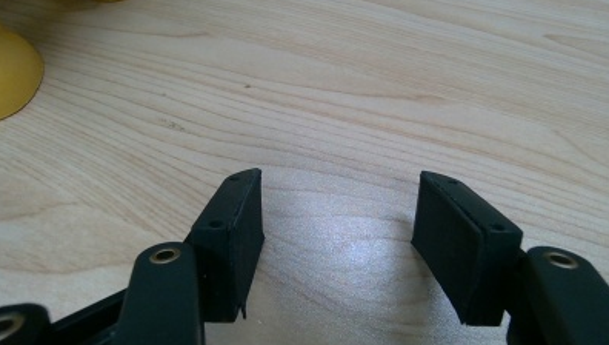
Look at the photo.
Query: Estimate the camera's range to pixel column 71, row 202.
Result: 4.6 in from the camera.
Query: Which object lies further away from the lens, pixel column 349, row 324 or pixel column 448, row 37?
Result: Pixel column 448, row 37 sits farther back.
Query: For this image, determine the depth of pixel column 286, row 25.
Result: Maybe 6.5 in.
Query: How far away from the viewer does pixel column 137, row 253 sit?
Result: Pixel column 137, row 253 sits about 4.2 in away.
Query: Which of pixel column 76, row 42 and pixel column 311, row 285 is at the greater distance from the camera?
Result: Pixel column 76, row 42, I'd say.
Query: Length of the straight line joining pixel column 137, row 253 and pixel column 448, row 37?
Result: Straight line: 6.4 in.
